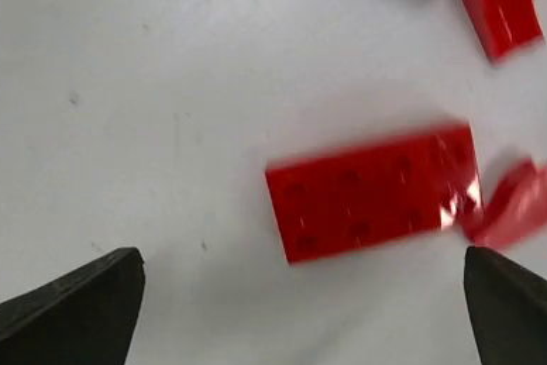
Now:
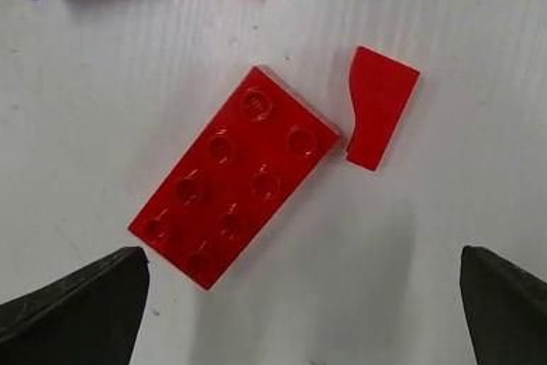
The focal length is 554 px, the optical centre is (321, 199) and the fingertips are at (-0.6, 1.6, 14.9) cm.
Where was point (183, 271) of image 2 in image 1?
[289, 240]
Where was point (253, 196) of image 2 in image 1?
[394, 219]
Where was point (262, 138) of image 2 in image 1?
[434, 180]
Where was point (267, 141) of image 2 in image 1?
[433, 183]
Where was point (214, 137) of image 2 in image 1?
[402, 155]
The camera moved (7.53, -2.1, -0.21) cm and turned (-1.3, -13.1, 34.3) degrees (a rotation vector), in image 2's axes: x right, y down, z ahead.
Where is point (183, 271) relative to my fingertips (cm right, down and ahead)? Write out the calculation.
Same point in image 1: (289, 240)
Lens distortion: small
With the camera's turn undone = (289, 240) rotated by (1.3, 13.1, -34.3) degrees = (435, 202)
Shift in x = 435 − 183 = 252 px
Pixels from centre = 435 − 321 = 114 px
Depth = (focal length × move right − pixels from centre × move ahead) / shift = (554 × 7.53 − 114 × (-0.21)) / 252 = (4171.62 − (-23.94)) / 252 = 4195.56 / 252 = 16.6 cm
Right of the camera = (x − centre x) × depth / focal length = (183 − 321) × 16.6 / 554 = -4.1 cm
Down from the camera = (y − centre y) × depth / focal length = (271 − 199) × 16.6 / 554 = 2.2 cm
Offset = (right, down, depth) − fingertips = (-4.1, 2.2, 16.6) − (-0.6, 1.6, 14.9) = (-3.5, 0.6, 1.7) cm
Between the fingers? maybe
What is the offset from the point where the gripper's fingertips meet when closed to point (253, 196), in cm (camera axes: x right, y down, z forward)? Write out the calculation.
Same point in image 1: (394, 219)
Lens distortion: small
With the camera's turn undone = (394, 219) rotated by (1.3, 13.1, -34.3) degrees = (516, 122)
Shift in x = 516 − 253 = 263 px
Pixels from centre = 516 − 321 = 195 px
Depth = (focal length × move right − pixels from centre × move ahead) / shift = (554 × 7.53 − 195 × (-0.21)) / 263 = (4171.62 − (-40.95)) / 263 = 4212.57 / 263 = 16.0 cm
Right of the camera = (x − centre x) × depth / focal length = (253 − 321) × 16.0 / 554 = -2.0 cm
Down from the camera = (y − centre y) × depth / focal length = (196 − 199) × 16.0 / 554 = -0.1 cm
Offset = (right, down, depth) − fingertips = (-2.0, -0.1, 16.0) − (-0.6, 1.6, 14.9) = (-1.4, -1.7, 1.1) cm
Between the fingers? no
